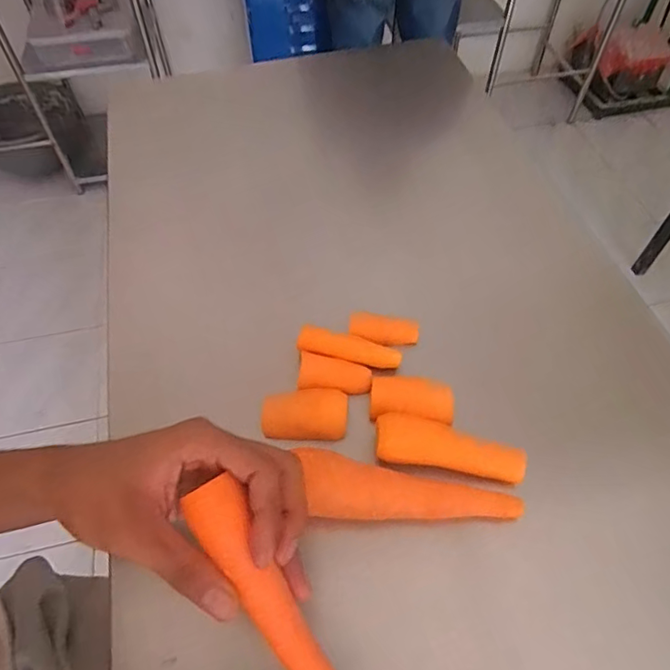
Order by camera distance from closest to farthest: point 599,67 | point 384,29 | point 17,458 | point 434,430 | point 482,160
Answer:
1. point 17,458
2. point 434,430
3. point 384,29
4. point 599,67
5. point 482,160

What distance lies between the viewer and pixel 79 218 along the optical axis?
1.558m

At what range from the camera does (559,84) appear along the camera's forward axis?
1746mm

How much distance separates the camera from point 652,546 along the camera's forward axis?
849 mm

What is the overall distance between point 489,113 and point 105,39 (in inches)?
50.02

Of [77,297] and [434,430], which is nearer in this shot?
[434,430]

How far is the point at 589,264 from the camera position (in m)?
0.899

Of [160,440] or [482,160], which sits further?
[482,160]

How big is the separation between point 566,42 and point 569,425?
158.4cm

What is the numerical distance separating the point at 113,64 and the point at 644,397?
1.535 metres

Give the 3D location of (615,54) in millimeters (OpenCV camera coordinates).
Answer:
(929, -931, 1651)

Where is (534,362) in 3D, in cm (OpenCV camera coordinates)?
(39.4, 5.5, 98.6)

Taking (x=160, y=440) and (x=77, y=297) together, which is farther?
(x=77, y=297)

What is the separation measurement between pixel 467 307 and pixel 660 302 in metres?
0.792

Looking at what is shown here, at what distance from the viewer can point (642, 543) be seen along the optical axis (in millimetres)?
860

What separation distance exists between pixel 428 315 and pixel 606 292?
328 millimetres

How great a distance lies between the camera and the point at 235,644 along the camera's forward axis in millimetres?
635

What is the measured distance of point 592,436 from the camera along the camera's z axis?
0.958 metres

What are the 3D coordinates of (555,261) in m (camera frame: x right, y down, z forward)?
(0.406, -0.135, 0.916)

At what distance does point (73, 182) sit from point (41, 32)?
448mm

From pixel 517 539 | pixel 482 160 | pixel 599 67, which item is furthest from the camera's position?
pixel 482 160

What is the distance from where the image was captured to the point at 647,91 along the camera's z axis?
1775 millimetres

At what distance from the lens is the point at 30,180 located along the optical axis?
1575 millimetres
